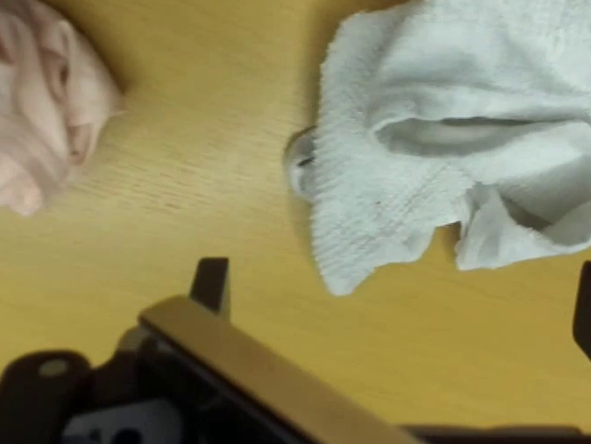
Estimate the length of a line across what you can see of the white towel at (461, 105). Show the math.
True span ≈ 16.2 cm
Edges: (377, 11), (589, 246)
Span in pixels = √((589 − 377)² + (246 − 11)²) = 316 px
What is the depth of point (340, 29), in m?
0.31
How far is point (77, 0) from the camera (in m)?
0.32
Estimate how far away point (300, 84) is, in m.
0.34
